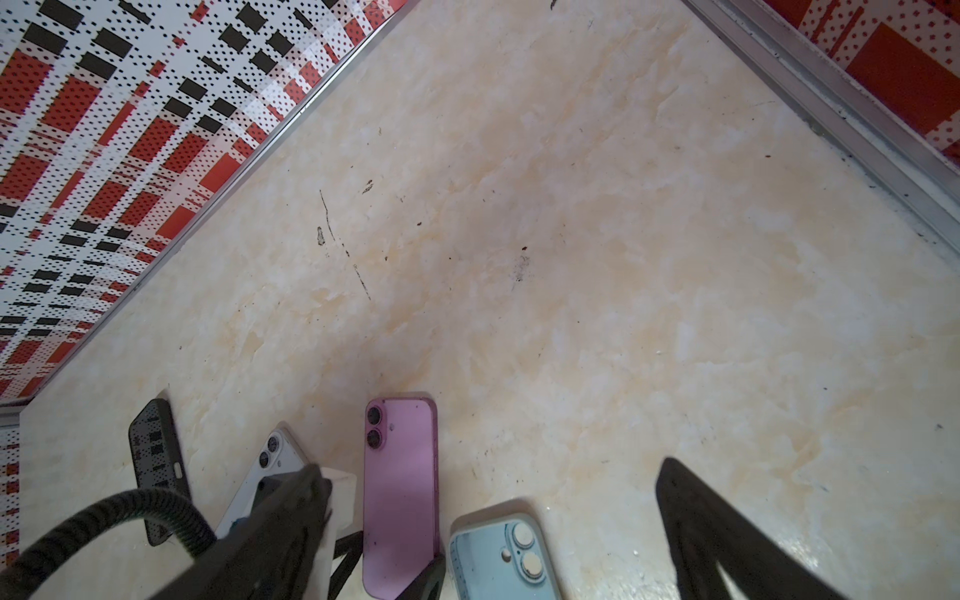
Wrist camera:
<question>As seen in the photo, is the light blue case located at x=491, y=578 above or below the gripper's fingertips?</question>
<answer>The light blue case located at x=491, y=578 appears below the gripper's fingertips in the photo.</answer>
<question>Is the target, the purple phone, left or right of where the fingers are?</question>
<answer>I'd say left.</answer>
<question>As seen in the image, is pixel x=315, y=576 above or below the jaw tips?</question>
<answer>In the image, pixel x=315, y=576 is below the jaw tips.</answer>
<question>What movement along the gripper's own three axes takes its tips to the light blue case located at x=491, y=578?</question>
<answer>You'd move 0.5cm right, 19.3cm down and 6.8cm forward.</answer>
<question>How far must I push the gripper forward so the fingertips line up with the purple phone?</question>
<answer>About 11.4cm, forward only.</answer>
